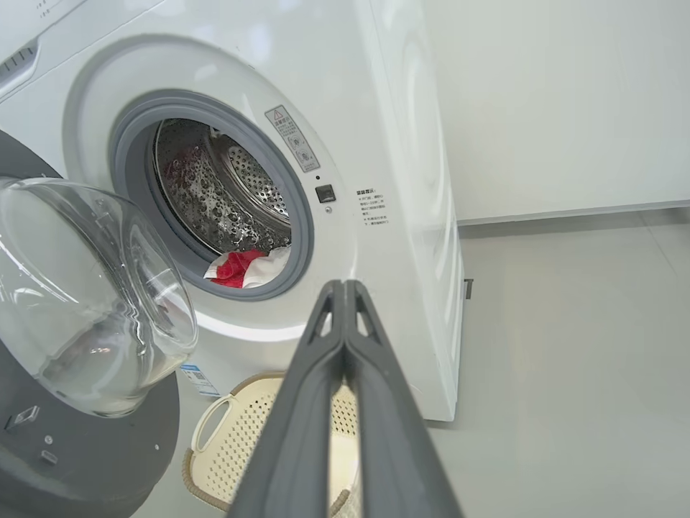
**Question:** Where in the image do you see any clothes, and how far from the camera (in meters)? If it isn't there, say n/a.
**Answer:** x=244, y=265, 0.611 m

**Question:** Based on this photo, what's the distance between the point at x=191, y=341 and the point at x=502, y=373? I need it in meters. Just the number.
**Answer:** 0.562

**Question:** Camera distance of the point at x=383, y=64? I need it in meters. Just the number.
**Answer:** 0.345

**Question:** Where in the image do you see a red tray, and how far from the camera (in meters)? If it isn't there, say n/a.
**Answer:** n/a

